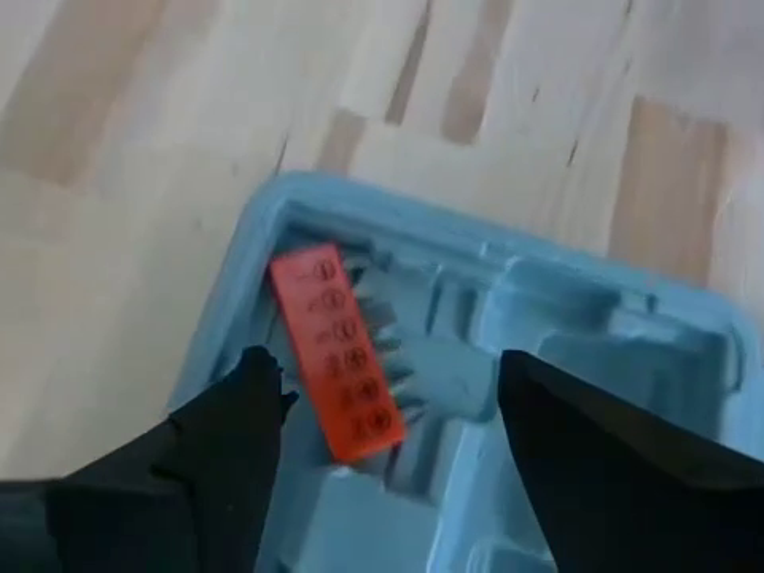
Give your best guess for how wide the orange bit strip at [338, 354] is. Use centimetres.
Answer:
Roughly 1.9 centimetres
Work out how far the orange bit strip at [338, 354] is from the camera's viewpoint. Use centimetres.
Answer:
Roughly 12.3 centimetres
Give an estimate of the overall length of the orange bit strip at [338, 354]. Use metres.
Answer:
Roughly 0.052 metres
